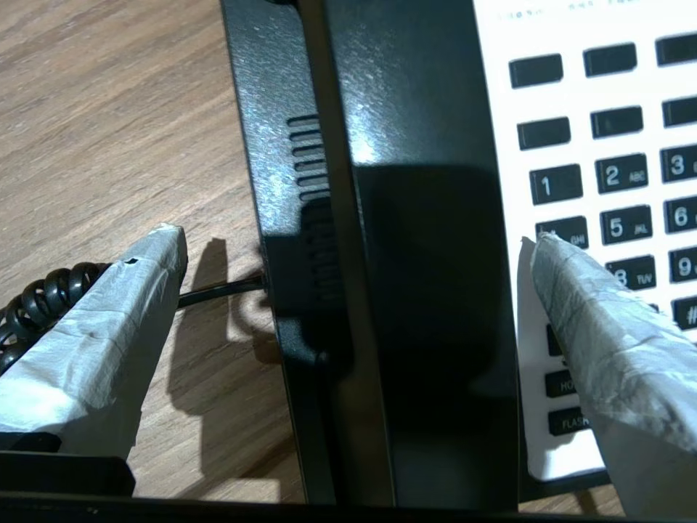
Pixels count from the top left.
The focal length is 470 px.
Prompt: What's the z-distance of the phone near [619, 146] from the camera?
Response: around 13.2 cm

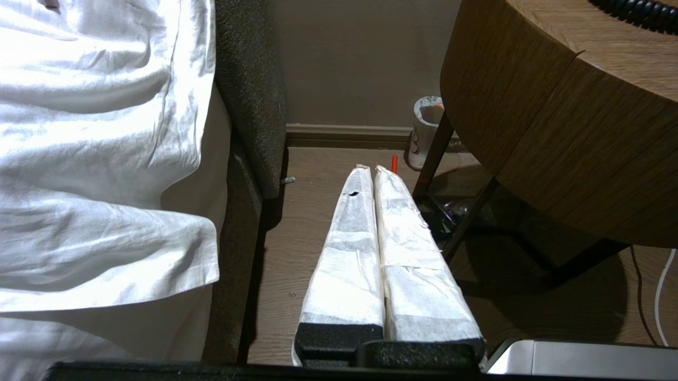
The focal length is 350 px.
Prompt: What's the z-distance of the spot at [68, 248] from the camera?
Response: around 18.9 cm

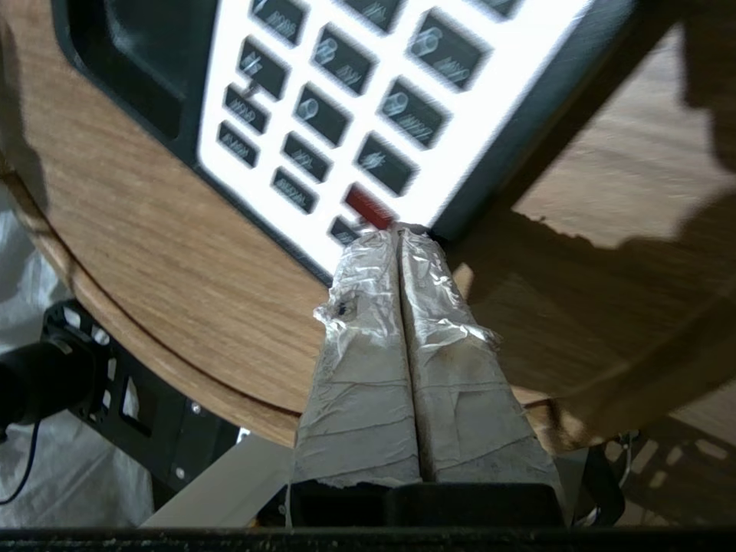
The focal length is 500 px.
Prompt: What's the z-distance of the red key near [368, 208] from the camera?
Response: around 12.3 cm

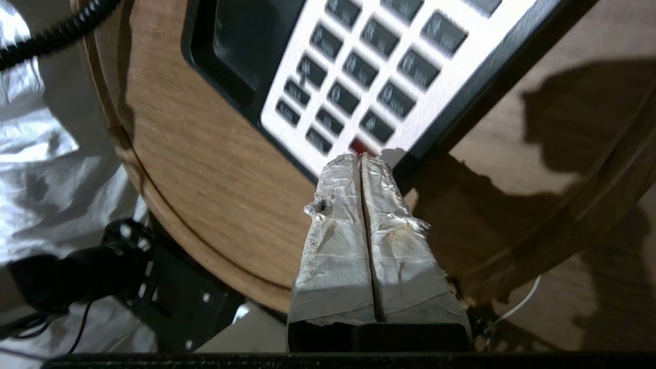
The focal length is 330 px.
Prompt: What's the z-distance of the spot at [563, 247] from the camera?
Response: around 14.9 cm

